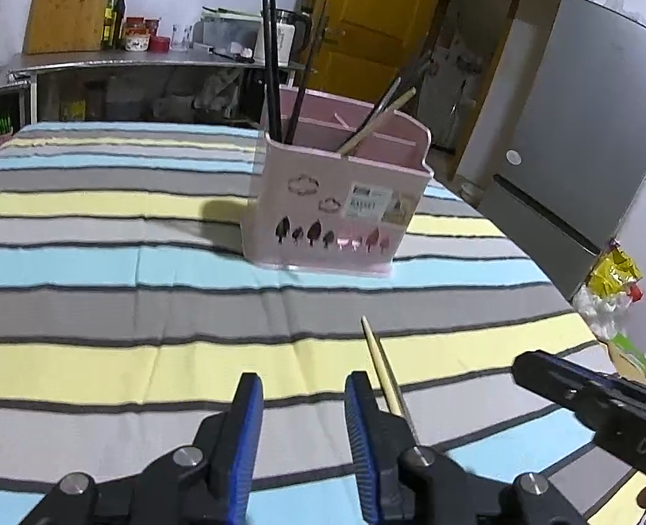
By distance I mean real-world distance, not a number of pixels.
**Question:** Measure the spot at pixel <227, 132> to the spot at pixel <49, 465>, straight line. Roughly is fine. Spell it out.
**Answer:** Fifty-eight centimetres.

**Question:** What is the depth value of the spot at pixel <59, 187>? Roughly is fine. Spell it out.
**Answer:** Thirty-four centimetres.

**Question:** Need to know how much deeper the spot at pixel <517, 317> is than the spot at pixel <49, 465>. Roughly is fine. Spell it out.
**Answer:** Twenty-three centimetres.

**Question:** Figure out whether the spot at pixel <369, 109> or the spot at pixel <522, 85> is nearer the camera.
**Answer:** The spot at pixel <369, 109>.

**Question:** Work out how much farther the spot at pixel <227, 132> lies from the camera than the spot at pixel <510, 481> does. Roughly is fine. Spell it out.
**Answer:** Forty-one centimetres.

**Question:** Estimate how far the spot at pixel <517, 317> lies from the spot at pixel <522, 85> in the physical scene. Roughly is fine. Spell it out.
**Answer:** Two hundred ninety-two centimetres.

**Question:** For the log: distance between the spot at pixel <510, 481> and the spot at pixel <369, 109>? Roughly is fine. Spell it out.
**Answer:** Thirty-five centimetres.

